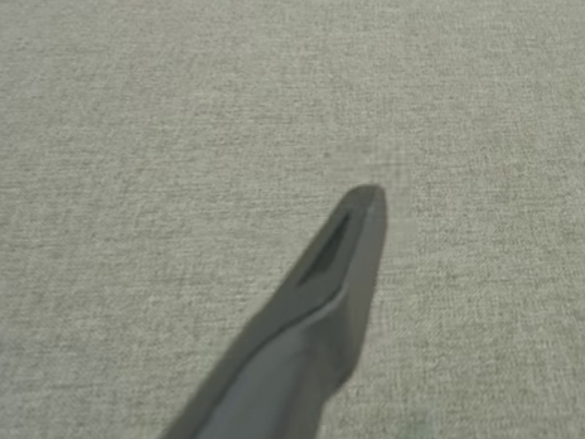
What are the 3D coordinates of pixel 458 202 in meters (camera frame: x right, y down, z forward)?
(0.049, -0.005, 0.184)

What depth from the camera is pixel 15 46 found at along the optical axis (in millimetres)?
281

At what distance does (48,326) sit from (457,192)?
4.49 inches

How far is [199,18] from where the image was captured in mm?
281

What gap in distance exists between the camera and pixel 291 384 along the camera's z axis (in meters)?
0.076

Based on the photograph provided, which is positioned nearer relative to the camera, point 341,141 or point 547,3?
point 341,141

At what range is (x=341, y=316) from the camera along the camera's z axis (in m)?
0.084

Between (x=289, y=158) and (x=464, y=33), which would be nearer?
(x=289, y=158)

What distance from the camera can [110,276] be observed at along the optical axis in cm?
18.8

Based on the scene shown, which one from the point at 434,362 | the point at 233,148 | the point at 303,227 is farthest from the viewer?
the point at 233,148

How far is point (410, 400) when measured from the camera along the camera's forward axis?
0.148m

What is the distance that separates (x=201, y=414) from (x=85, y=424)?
9.9 centimetres

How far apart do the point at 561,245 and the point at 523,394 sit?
1.88 inches

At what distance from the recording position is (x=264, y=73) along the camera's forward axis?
0.243 m

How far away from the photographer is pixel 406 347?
156 millimetres

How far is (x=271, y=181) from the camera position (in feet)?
0.665

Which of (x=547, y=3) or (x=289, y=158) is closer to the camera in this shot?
(x=289, y=158)

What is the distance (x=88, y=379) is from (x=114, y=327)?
14 mm

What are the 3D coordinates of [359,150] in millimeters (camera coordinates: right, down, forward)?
(22, -23, 206)

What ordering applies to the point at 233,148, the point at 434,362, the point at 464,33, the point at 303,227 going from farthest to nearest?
the point at 464,33 → the point at 233,148 → the point at 303,227 → the point at 434,362

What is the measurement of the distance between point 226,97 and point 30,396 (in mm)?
114

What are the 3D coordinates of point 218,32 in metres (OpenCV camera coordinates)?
(-0.030, -0.078, 0.271)

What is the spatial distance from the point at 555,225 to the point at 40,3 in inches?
9.91
